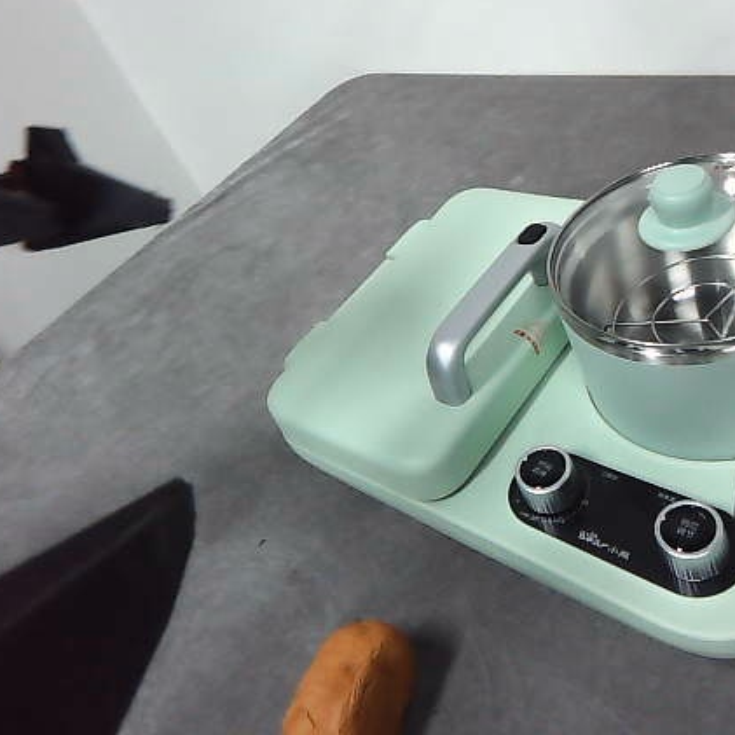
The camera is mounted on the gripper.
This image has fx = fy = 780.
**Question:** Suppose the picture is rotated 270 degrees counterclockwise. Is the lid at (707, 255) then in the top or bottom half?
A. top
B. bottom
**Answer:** B

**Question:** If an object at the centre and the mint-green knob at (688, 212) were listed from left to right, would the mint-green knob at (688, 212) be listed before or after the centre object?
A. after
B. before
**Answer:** A

